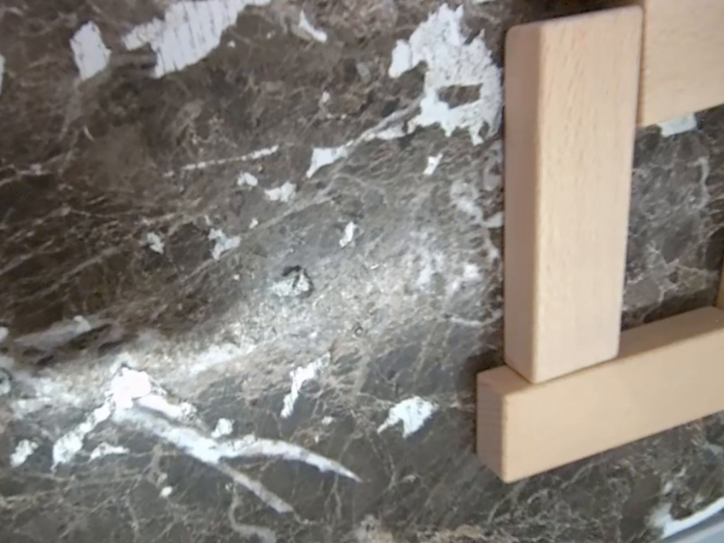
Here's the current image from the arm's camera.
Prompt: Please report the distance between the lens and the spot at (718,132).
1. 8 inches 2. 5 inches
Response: 1.

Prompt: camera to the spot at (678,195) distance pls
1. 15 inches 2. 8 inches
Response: 2.

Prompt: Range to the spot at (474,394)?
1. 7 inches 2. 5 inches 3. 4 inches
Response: 1.

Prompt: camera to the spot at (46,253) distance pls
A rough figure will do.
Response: 5 inches

